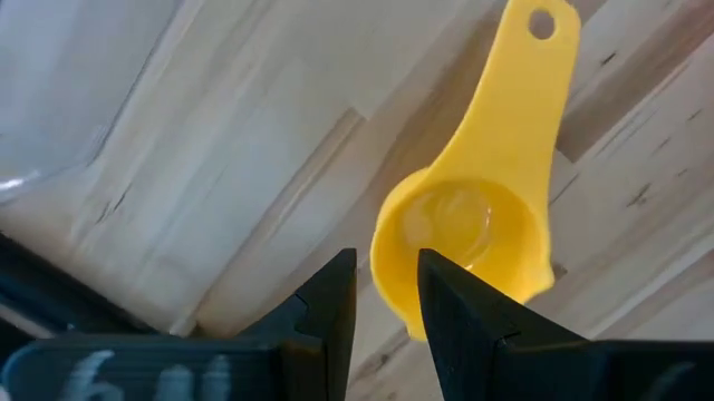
> what is distance of the yellow cup at pixel (463,241) to the camera
(Unit: mm) Number only.
178
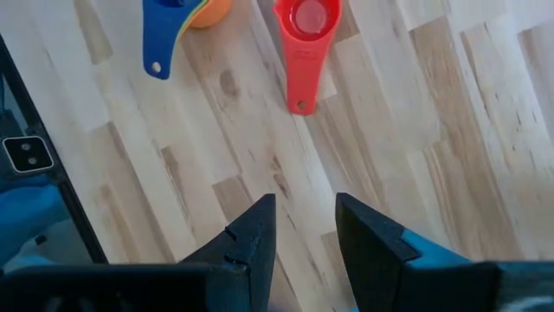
> what is distance of the red cup at pixel (305,39) to the camera
(Unit: mm) Number only.
281
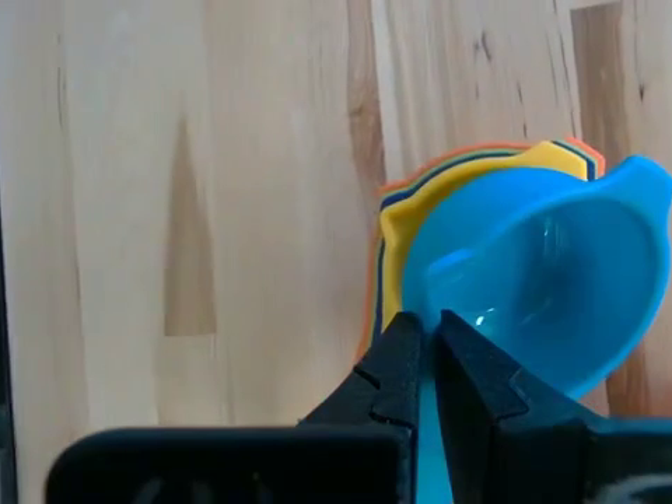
> what is distance of the teal cup at pixel (550,273) to the camera
(Unit: mm) Number only.
123
